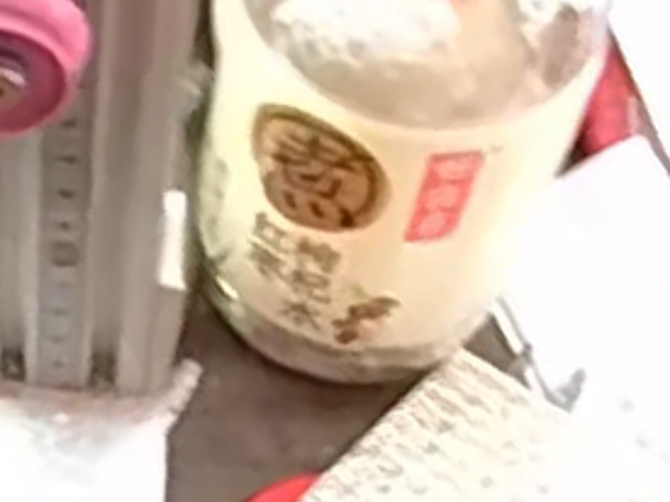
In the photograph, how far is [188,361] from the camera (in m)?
0.392

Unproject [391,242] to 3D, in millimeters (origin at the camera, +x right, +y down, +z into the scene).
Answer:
(11, -2, 340)

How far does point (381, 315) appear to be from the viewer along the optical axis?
0.360 metres

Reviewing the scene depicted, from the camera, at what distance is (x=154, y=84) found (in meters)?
0.285

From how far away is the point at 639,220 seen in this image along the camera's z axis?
0.417m

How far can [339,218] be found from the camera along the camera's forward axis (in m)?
0.336

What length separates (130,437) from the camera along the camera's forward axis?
35.4 centimetres

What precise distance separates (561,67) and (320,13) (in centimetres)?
4.8

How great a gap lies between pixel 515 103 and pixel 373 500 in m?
0.100

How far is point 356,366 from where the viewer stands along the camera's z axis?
382 mm

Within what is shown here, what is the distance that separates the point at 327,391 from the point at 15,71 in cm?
16.9

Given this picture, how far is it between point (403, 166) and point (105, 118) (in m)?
0.064

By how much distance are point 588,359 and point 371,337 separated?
0.064 metres

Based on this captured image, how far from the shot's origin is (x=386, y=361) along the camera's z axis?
38.3cm

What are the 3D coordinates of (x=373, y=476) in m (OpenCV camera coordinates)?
(0.008, 0.050, 0.368)

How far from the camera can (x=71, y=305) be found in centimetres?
33.5

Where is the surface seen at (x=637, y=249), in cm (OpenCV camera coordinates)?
(7.3, 0.0, 41.5)
